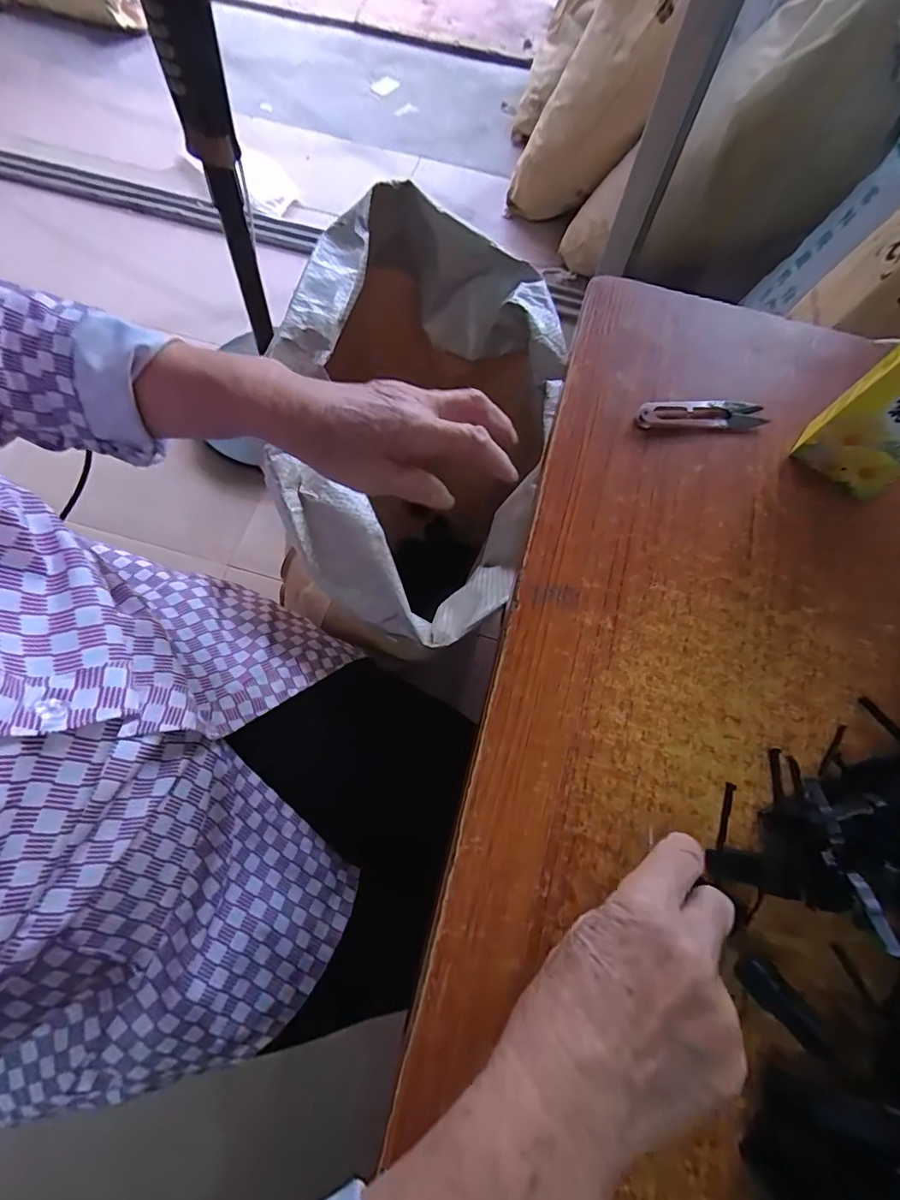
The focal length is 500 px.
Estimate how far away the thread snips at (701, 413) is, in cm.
38.4
